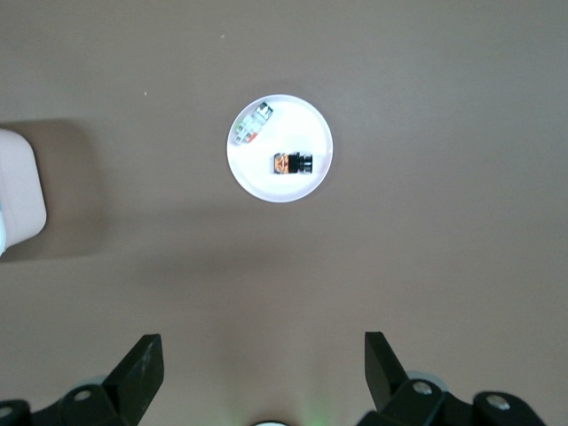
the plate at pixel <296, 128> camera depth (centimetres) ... 60.4
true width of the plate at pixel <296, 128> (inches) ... 7.2
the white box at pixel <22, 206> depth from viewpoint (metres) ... 0.567
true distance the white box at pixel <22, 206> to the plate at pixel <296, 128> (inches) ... 18.9
